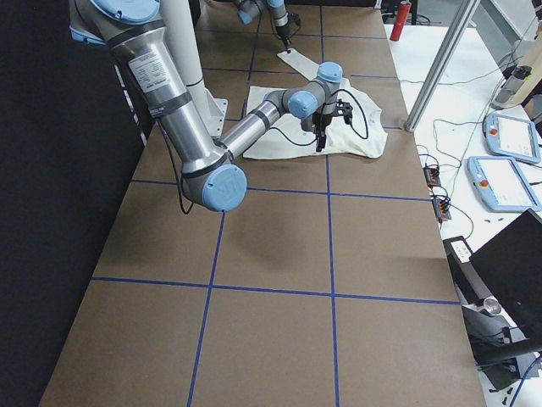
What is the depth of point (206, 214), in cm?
118.3
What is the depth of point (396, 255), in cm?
108.4
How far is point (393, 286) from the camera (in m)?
1.025
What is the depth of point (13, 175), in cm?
74.6
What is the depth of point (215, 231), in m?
1.137
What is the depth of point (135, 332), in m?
0.940
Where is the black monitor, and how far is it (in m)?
(511, 263), 0.862 m
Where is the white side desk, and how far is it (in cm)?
(448, 125), 161.9 cm
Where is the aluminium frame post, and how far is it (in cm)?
(461, 20), 103.5 cm
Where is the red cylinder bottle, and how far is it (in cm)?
(402, 13), 195.1 cm
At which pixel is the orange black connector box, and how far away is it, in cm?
(431, 174), 138.1 cm
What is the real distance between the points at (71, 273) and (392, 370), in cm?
102.3
